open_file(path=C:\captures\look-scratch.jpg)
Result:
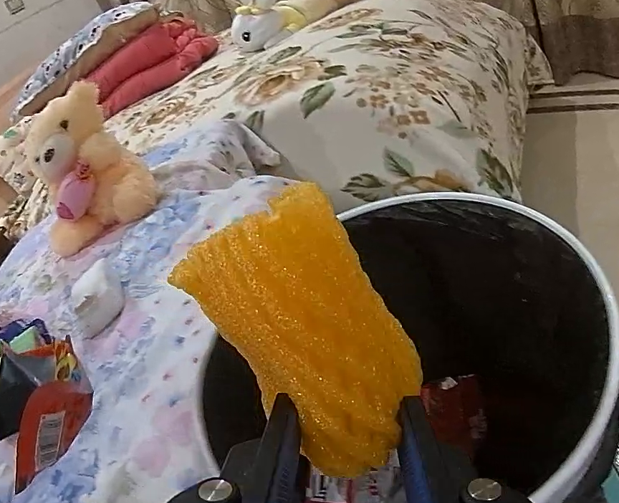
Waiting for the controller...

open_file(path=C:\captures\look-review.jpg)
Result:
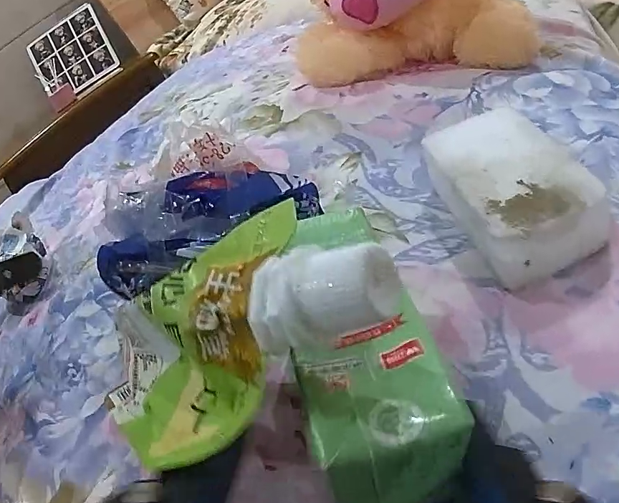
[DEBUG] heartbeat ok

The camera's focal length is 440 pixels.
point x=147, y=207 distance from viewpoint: 17 cm
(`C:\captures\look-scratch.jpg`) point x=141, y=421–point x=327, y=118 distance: 50 cm
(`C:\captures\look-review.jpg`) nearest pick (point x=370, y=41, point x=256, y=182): Point x=256, y=182
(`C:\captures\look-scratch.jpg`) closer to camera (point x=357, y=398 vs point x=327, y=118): Point x=357, y=398
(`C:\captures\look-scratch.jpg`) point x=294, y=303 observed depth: 11 cm
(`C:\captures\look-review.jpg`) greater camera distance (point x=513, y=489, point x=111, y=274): Point x=111, y=274
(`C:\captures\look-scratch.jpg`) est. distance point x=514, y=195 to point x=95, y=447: 62 cm
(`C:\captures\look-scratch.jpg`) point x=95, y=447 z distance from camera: 26 cm
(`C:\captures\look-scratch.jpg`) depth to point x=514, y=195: 61 cm
